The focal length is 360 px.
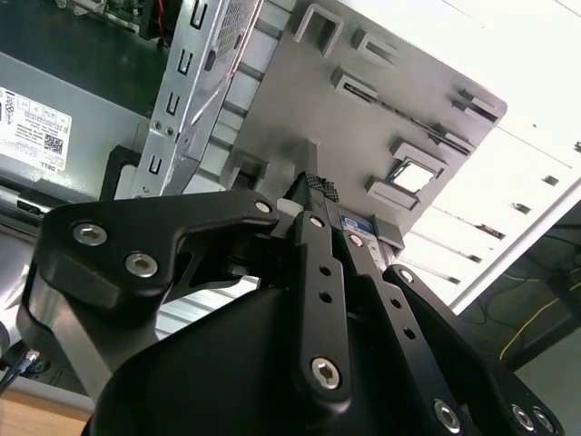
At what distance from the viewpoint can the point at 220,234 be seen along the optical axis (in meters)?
0.098

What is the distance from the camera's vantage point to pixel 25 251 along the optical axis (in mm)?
438

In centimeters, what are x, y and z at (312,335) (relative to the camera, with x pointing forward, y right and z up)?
(7.0, 0.5, -2.3)

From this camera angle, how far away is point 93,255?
0.223 ft

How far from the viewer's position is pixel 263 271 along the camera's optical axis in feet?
0.371

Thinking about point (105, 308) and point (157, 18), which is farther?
point (157, 18)

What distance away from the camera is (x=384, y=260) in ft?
1.148

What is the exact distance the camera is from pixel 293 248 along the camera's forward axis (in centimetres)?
10.4

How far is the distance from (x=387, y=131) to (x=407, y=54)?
70 millimetres

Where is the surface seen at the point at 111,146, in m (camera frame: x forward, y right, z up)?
(0.209, -0.104, 0.041)

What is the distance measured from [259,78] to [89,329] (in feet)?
1.022

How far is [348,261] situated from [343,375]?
52 millimetres

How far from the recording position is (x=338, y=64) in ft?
1.057

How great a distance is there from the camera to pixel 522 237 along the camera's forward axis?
423mm

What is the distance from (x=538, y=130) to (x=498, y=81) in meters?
0.071

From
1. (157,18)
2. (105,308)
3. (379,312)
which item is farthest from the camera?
(157,18)

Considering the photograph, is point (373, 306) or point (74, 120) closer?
point (373, 306)

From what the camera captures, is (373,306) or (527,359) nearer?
(373,306)

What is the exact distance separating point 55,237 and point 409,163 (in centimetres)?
33.6

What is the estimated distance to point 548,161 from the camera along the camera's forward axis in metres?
0.370

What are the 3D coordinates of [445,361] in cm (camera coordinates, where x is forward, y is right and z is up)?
(9.7, 4.2, -3.9)

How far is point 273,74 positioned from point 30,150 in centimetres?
20.4

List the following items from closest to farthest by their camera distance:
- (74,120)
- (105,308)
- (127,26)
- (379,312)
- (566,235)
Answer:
(105,308) < (379,312) < (74,120) < (127,26) < (566,235)
